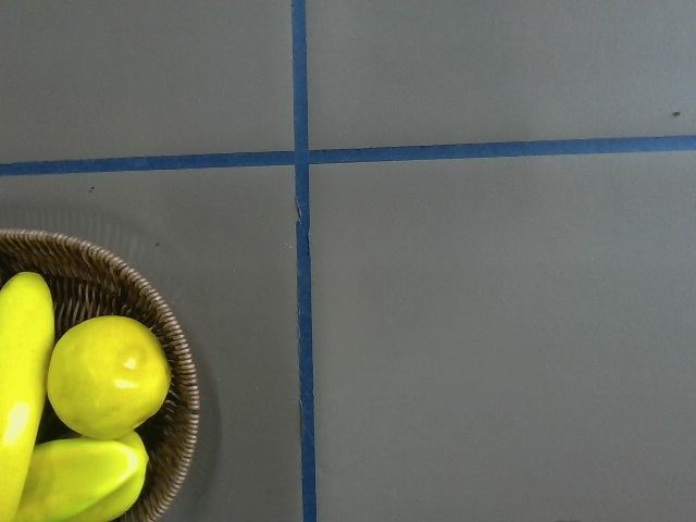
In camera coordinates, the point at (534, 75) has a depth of 34.9 cm.
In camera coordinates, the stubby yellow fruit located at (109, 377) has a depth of 30.1 cm.
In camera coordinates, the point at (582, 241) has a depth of 35.0 cm.
